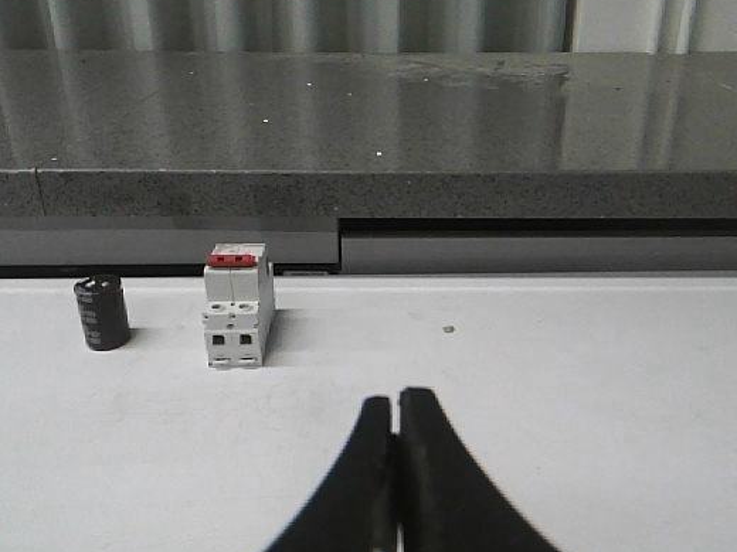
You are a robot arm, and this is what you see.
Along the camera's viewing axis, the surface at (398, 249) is 58.6 centimetres out.
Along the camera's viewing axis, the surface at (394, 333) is 51.0 centimetres out.
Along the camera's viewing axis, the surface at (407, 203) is 54.9 centimetres out.
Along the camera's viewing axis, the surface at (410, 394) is 11.1 centimetres out.
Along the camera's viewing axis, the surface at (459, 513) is 7.8 centimetres out.
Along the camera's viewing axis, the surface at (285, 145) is 61.0 centimetres out.
